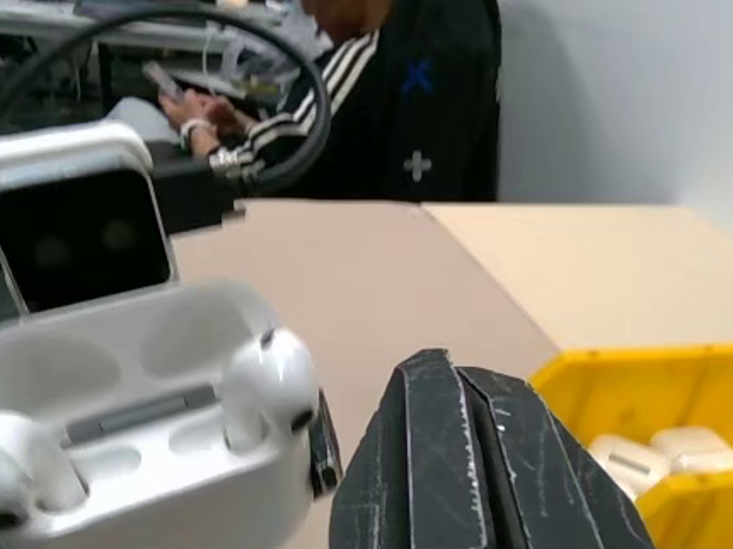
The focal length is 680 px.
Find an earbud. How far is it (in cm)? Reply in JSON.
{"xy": [268, 382], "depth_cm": 12.1}
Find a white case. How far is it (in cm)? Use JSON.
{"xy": [181, 510], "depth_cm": 12.5}
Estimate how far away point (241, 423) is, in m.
0.128
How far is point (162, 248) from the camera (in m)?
0.187
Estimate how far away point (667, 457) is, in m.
0.422
